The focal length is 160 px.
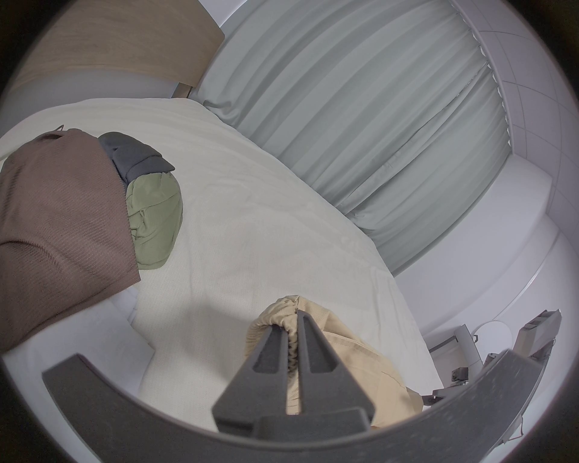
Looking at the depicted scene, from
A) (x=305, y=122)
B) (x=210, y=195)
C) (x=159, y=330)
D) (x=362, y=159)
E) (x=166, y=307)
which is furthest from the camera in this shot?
(x=362, y=159)

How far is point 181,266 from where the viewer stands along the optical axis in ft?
0.581

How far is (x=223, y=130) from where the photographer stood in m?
0.666

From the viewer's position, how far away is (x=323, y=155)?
104.0cm

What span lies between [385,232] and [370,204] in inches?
16.21

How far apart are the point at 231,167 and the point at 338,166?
0.891 m

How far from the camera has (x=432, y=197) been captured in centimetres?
118.8

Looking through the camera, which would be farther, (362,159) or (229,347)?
(362,159)

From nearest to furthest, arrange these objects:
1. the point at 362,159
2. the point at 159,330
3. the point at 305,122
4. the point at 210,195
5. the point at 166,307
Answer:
the point at 159,330, the point at 166,307, the point at 210,195, the point at 305,122, the point at 362,159

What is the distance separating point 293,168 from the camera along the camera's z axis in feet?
3.545

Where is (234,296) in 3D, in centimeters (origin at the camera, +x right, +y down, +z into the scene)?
(-7.6, 8.9, 20.1)

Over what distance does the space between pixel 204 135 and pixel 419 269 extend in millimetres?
2347

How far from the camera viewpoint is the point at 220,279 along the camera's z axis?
204 mm

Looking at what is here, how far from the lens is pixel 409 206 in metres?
1.233

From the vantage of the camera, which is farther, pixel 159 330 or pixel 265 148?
pixel 265 148

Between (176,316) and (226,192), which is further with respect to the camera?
(226,192)

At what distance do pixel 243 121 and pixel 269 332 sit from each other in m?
1.136

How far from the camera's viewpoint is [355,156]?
3.426 ft

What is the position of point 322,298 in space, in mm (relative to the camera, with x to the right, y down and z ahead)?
(71, 145, 322)

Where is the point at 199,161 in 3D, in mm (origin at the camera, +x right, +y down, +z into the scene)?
(-234, -183, 350)

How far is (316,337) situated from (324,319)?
0.128 feet

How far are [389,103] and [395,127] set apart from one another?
7.09 inches

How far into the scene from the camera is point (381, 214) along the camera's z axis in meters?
1.300
